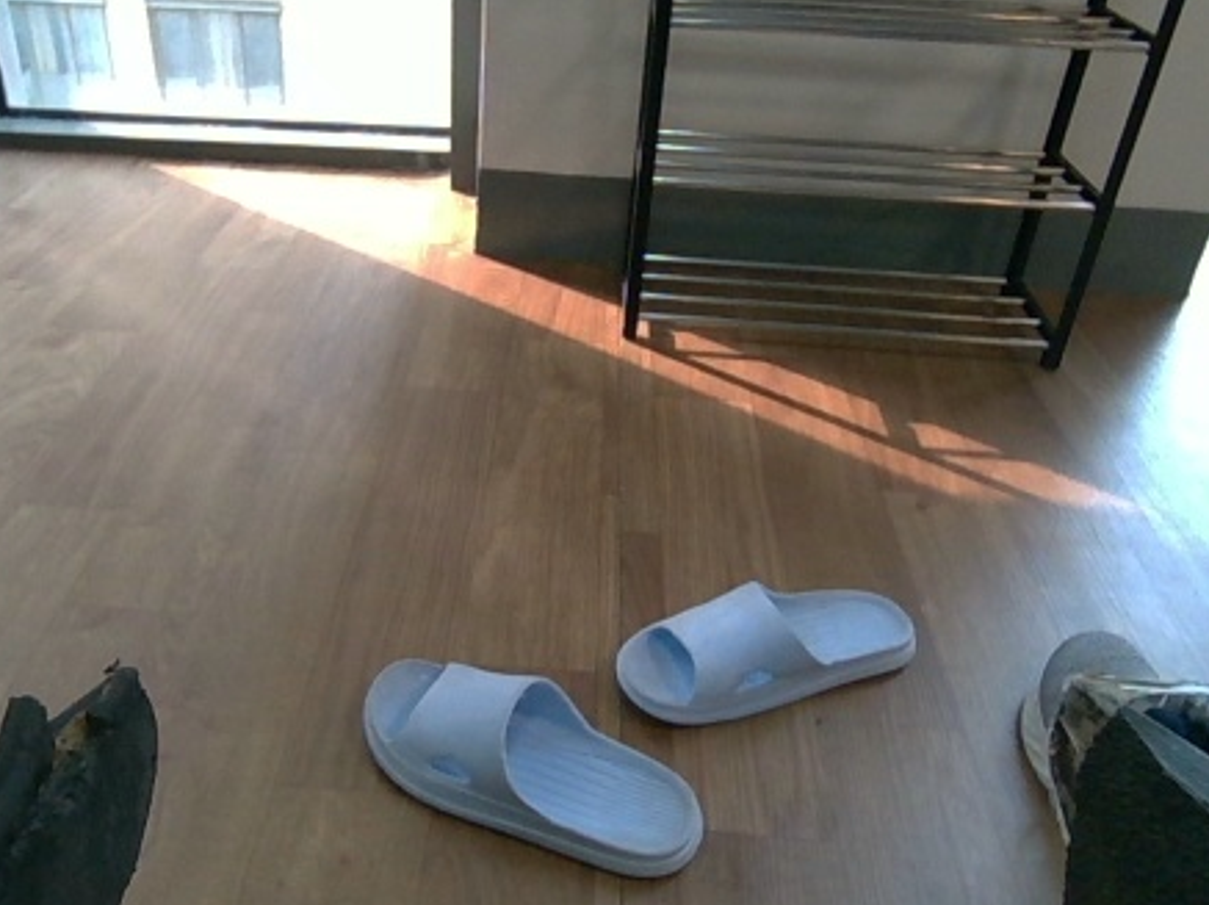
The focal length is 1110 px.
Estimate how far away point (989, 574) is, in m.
0.92
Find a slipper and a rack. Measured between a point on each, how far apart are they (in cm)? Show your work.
Slipper: at (491, 751), depth: about 70.7 cm
Rack: at (1038, 184), depth: about 137.5 cm
Difference in the image plane: about 87.4 cm
Depth difference = 137.5 - 70.7 = 66.8 cm
Distance = sqrt(difference in the image plane^2 + depth difference^2) = sqrt(87.4^2 + 66.8^2) = 110.0 cm
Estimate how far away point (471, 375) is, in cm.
120.4
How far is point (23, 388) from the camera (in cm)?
117.1
